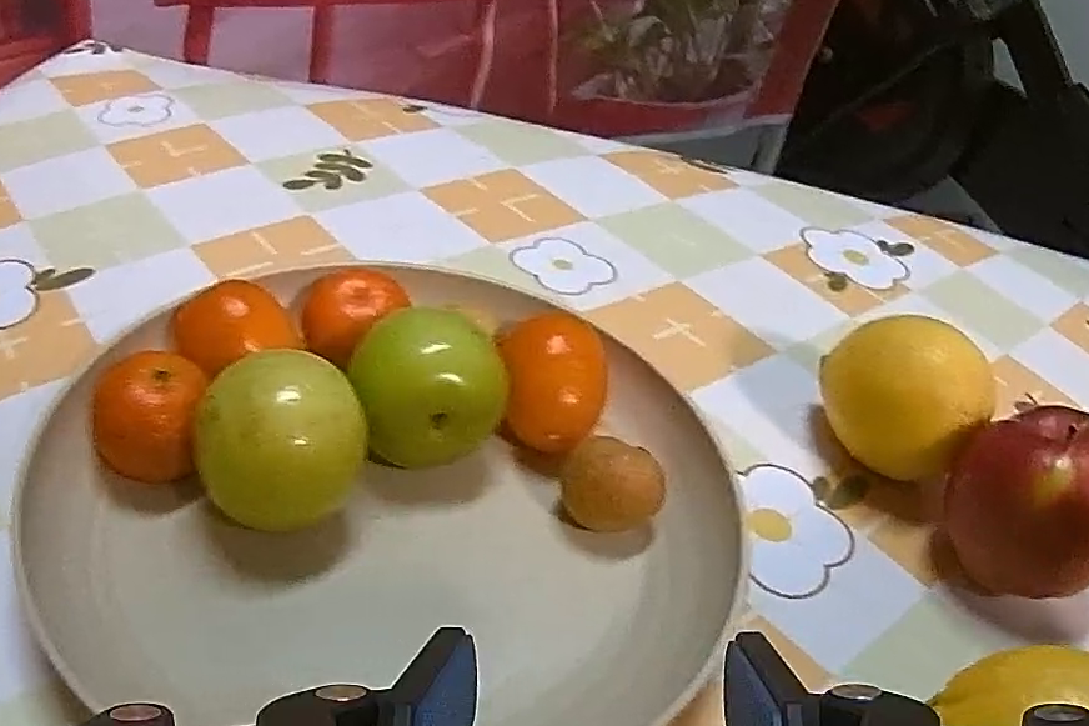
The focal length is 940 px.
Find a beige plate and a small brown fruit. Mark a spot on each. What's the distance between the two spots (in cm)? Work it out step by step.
Beige plate: at (365, 587), depth: about 23.7 cm
Small brown fruit: at (611, 481), depth: about 25.4 cm
Gap in the image plane: about 7.0 cm
Depth gap = 25.4 - 23.7 = 1.7 cm
Distance = sqrt(gap in the image plane^2 + depth gap^2) = sqrt(7.0^2 + 1.7^2) = 7.2 cm
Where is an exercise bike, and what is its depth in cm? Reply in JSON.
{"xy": [1043, 49], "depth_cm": 112.3}
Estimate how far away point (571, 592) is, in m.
0.249
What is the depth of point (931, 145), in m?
1.311
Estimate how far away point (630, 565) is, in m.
0.259
